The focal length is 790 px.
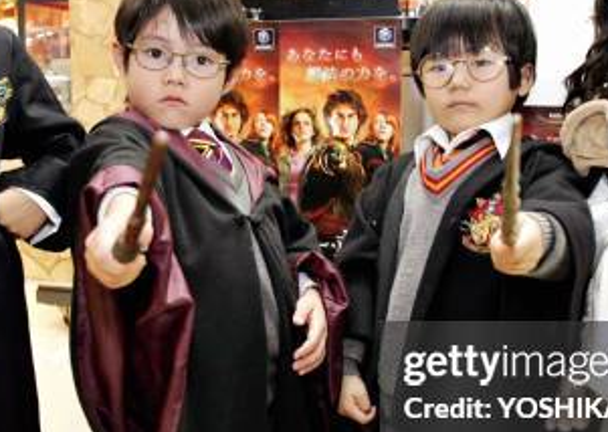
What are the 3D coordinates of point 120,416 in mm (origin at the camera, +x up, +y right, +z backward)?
(-298, -273, -1158)

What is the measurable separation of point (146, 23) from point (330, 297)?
0.56 m

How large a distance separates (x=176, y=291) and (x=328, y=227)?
52.5 inches

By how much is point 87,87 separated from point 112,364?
3.48m

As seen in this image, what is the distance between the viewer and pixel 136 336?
1155 mm

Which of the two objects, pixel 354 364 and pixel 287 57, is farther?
pixel 287 57

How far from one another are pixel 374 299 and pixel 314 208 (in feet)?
3.49

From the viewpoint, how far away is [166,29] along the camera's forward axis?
4.21ft

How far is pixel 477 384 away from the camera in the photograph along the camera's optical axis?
1262mm

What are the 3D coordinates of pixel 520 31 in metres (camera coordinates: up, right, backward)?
(0.30, 0.35, -1.33)

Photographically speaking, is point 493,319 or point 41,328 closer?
point 493,319

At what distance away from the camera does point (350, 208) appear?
241 centimetres

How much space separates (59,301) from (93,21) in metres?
1.56

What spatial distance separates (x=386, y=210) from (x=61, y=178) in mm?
559

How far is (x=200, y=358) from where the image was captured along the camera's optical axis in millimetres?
1224

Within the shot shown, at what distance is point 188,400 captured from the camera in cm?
122

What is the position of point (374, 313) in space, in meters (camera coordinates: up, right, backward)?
(-0.17, 0.12, -1.39)

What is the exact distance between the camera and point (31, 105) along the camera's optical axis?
133 centimetres

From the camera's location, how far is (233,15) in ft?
4.35

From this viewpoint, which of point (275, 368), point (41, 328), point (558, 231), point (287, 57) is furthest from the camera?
point (41, 328)

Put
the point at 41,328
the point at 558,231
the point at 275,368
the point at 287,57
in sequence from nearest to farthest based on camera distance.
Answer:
the point at 558,231 < the point at 275,368 < the point at 287,57 < the point at 41,328

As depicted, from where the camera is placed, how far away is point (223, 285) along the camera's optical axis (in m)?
1.24

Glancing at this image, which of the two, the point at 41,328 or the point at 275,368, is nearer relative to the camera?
the point at 275,368
